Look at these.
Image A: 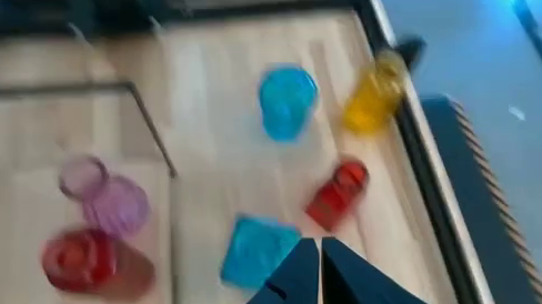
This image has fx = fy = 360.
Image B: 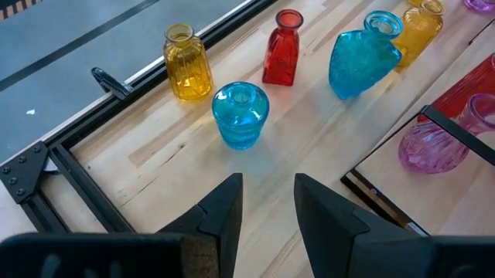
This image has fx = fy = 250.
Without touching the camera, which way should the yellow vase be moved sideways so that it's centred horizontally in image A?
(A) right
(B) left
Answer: B
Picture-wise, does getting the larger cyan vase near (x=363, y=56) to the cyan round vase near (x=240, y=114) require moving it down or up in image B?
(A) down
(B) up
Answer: A
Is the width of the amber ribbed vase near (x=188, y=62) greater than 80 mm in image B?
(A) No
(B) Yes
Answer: A
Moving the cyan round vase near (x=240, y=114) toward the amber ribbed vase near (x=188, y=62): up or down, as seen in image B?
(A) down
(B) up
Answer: B
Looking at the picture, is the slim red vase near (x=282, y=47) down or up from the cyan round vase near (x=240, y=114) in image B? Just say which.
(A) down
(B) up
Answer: B
